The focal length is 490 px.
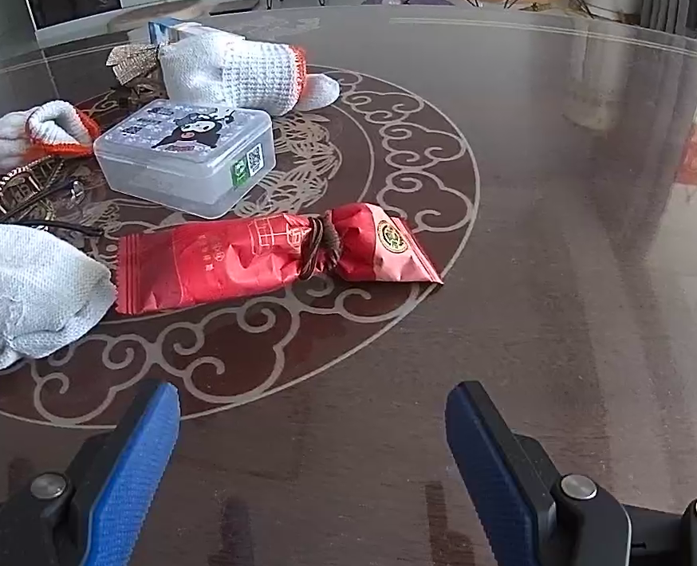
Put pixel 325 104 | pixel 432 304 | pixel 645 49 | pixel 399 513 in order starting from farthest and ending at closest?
pixel 645 49 > pixel 325 104 > pixel 432 304 > pixel 399 513

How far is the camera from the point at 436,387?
0.533 ft

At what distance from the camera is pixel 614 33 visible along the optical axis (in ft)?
1.434

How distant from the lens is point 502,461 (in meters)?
0.083

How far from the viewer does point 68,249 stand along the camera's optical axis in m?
0.173

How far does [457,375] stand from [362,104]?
0.693 feet

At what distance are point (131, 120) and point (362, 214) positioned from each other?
156 mm

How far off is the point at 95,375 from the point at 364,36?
380 mm

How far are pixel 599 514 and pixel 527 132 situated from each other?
25.8 centimetres

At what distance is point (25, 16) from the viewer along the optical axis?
10.472 ft

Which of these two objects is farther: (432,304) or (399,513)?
(432,304)

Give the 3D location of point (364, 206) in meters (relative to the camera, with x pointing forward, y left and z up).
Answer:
(0.191, -0.007, 0.030)

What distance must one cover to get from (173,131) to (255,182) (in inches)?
2.03

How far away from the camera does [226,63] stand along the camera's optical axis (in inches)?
10.28

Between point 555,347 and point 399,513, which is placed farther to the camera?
point 555,347

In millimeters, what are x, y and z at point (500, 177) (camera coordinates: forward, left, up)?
(247, -81, 55)

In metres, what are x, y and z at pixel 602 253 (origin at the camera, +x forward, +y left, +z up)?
(0.203, -0.116, 0.012)

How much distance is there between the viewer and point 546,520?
0.225ft

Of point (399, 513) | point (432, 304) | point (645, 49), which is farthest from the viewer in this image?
point (645, 49)

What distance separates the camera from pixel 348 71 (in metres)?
0.355

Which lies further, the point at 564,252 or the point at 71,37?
the point at 71,37

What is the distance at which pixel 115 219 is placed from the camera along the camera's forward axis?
238mm

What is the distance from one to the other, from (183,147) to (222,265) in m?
0.098
